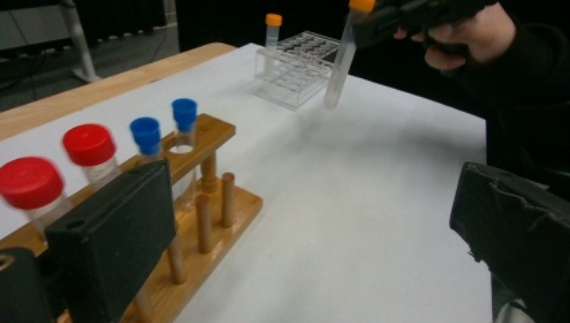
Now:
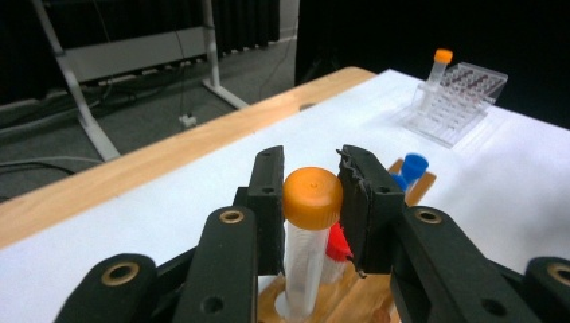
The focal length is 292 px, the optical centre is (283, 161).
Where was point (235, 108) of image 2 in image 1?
hidden
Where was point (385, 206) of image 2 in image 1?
on the gripper
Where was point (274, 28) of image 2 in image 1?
[159, 12]
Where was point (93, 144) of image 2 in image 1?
out of view
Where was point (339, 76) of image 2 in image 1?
[200, 51]
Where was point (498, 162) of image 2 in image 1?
[334, 119]
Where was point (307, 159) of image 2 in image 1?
hidden
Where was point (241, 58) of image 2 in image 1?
[122, 45]
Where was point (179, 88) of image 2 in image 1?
[41, 80]
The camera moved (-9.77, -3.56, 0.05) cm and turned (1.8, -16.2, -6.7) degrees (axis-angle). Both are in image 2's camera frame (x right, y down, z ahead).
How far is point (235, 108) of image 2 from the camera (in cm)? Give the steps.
In image 1: hidden, so can't triangulate
Estimated depth ≈ 173.3 cm
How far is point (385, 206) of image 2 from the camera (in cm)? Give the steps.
In image 1: it moves with the camera, so can't triangulate
Estimated depth ≈ 7.2 cm
